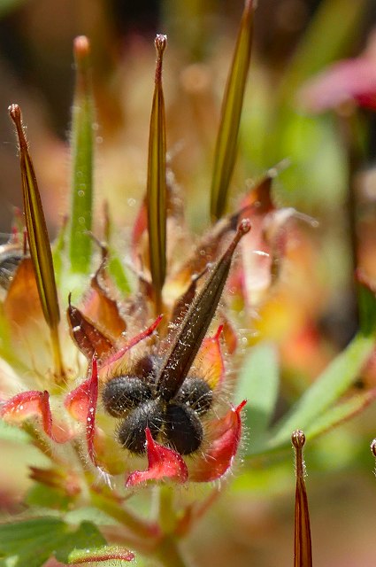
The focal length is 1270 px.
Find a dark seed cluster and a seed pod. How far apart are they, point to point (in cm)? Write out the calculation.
Dark seed cluster: at (157, 409), depth: about 6.7 cm
Seed pod: at (196, 322), depth: about 6.5 cm
Gap across the image: about 0.5 cm
Depth gap = 6.7 - 6.5 = 0.2 cm
Total distance = sqrt(gap across the image^2 + depth gap^2) = sqrt(0.5^2 + 0.2^2) = 0.5 cm
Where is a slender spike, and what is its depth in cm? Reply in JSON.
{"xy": [157, 183], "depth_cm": 7.0}
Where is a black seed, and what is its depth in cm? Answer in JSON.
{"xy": [183, 429], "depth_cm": 6.7}
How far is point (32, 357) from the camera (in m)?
0.074
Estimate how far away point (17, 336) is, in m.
0.074
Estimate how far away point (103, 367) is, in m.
0.068
